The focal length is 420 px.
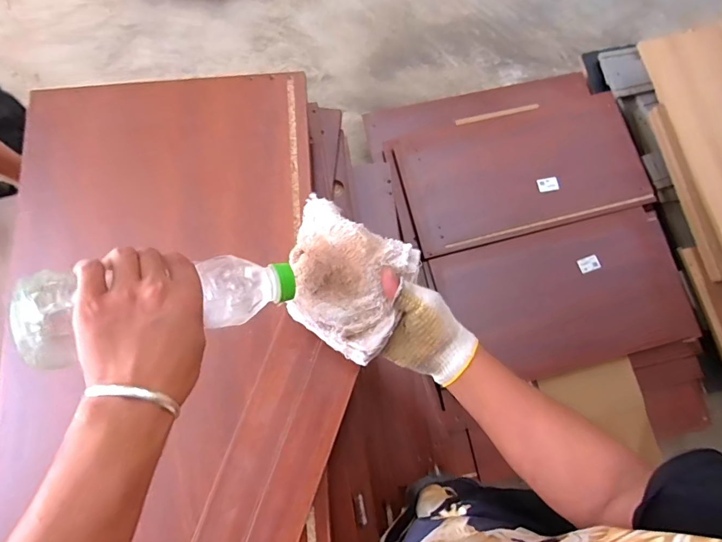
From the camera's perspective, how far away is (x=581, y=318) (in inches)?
48.56

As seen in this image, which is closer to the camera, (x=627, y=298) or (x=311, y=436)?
(x=311, y=436)

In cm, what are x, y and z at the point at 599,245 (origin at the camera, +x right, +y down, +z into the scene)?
(70.4, -7.6, 119.0)

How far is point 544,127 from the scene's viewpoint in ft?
4.362

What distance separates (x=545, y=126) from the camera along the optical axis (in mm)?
1329

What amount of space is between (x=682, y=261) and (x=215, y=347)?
1.338m

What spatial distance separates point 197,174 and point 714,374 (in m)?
1.441

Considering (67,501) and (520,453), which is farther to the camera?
(520,453)

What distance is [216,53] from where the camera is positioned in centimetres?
163.9

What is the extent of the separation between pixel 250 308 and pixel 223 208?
0.232 metres

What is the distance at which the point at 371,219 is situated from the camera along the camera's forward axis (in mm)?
1002

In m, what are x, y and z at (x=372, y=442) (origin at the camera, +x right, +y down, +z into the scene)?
(0.024, 0.318, 0.777)

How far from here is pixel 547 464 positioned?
1.330 ft

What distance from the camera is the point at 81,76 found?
1.618m

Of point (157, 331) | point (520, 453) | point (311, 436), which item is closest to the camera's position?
point (157, 331)

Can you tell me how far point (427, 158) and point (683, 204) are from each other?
791mm

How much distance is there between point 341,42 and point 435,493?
5.145ft

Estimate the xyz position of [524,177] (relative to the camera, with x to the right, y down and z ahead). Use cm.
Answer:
(52.6, -29.8, 132.0)

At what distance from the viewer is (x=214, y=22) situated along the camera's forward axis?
1653 mm

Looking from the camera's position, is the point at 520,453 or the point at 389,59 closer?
the point at 520,453

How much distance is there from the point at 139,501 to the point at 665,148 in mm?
1543

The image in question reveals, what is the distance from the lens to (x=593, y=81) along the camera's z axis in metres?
1.400

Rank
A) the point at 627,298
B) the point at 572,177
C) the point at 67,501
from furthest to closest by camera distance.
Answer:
the point at 572,177
the point at 627,298
the point at 67,501
